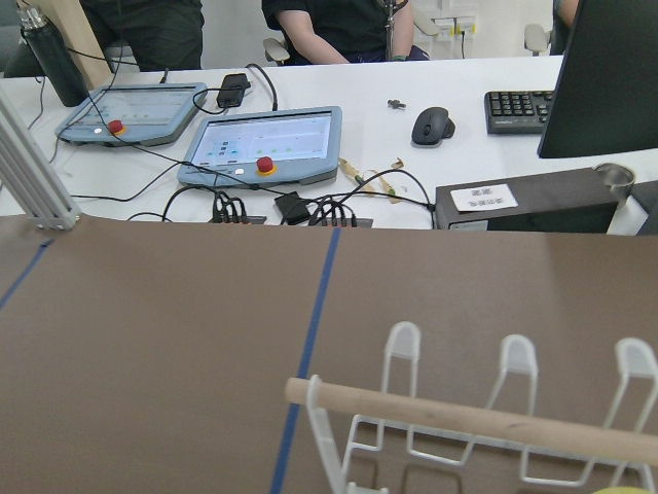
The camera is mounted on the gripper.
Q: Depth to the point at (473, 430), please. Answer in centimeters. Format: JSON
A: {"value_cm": 24}
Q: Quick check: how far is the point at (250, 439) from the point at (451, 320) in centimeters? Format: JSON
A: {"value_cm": 23}
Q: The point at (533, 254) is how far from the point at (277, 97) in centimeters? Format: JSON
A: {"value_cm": 71}
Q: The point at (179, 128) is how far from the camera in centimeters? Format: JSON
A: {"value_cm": 100}
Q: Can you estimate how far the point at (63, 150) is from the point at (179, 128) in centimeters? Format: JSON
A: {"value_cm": 27}
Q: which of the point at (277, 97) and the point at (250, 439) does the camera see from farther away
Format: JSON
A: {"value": "point at (277, 97)"}
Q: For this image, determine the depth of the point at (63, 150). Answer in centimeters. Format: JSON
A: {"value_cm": 104}
